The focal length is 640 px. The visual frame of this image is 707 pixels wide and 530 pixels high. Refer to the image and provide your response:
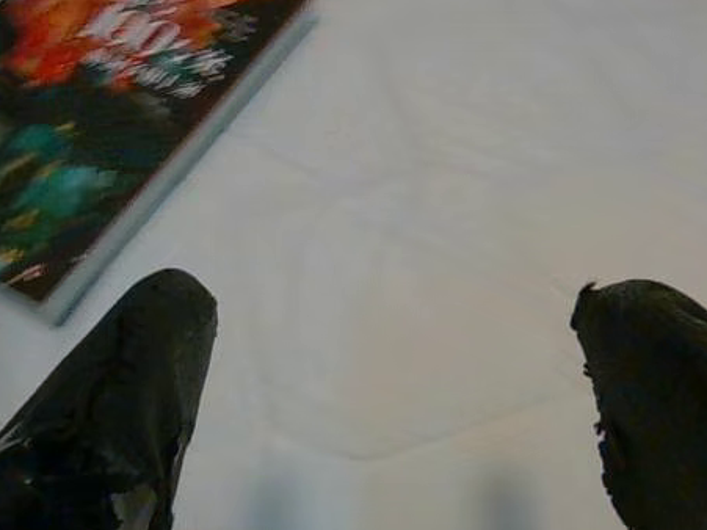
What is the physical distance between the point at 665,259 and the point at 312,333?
143 mm

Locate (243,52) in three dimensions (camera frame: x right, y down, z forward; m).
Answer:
(-0.051, -0.098, 0.288)

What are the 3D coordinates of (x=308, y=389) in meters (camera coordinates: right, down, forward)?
(-0.016, 0.044, 0.227)

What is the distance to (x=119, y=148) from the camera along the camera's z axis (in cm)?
26.2

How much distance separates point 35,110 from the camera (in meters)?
0.27

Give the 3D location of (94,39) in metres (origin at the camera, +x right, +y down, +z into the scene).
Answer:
(-0.123, -0.107, 0.295)

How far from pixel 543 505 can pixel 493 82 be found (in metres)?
0.19

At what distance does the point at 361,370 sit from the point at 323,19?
18.9 cm

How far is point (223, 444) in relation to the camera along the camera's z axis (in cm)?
22.1

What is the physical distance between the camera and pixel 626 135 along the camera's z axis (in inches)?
11.24

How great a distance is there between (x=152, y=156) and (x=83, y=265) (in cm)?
5.4

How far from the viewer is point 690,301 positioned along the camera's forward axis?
3.47 inches

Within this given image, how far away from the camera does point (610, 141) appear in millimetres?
284

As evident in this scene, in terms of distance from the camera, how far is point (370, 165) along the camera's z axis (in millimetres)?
274

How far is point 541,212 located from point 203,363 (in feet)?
0.65

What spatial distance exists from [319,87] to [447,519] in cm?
19.5

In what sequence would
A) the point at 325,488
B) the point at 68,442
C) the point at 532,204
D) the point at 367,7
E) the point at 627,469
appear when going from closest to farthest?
the point at 68,442
the point at 627,469
the point at 325,488
the point at 532,204
the point at 367,7

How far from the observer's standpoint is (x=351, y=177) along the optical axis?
0.889 feet

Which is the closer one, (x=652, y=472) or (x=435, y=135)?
(x=652, y=472)

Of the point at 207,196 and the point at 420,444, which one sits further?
the point at 207,196

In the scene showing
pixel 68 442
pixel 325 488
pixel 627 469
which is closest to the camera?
pixel 68 442

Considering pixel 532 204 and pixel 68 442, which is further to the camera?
pixel 532 204

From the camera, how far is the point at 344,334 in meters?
0.24
